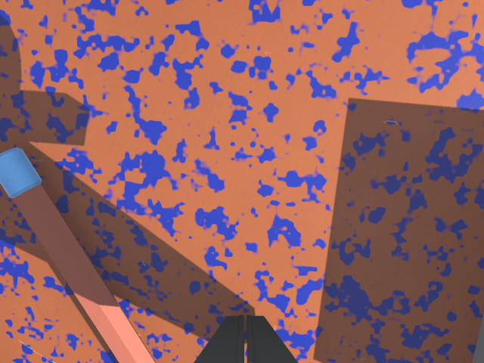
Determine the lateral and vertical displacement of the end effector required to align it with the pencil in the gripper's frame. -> left: 5.3 centimeters / up: 2.6 centimeters
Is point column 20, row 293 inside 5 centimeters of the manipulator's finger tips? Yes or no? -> no
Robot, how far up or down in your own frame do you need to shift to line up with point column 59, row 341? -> down: 0.7 centimeters
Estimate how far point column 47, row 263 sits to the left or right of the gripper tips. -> left: 6.6 centimeters
